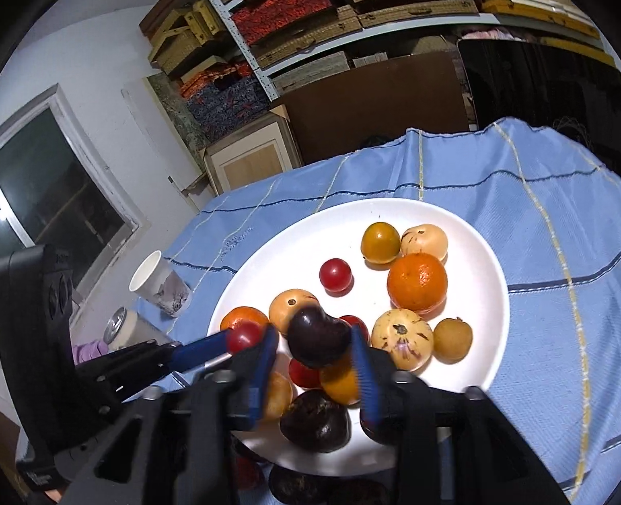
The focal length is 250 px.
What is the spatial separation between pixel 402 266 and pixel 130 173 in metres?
1.46

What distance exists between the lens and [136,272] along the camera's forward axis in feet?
1.02

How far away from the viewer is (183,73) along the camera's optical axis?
1.13 metres

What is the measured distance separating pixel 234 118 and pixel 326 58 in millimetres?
673

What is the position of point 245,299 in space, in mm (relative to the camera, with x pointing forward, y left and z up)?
(254, 69, -49)

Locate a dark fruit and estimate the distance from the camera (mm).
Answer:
(319, 337), 113 mm

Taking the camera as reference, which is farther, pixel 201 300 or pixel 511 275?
pixel 201 300

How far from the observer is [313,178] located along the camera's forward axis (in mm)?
447

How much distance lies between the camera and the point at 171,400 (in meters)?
0.06

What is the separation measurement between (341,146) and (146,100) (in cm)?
121.9

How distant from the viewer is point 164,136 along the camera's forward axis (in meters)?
1.20

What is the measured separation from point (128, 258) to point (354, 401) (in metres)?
1.41

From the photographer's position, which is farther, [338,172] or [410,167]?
[338,172]

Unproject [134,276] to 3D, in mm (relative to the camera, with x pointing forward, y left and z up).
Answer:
(305, 267, -32)

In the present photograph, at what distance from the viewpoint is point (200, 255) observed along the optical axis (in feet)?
1.41

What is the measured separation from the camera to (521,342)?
12.1 centimetres

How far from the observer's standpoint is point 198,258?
42.7cm

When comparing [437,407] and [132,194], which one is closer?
[437,407]
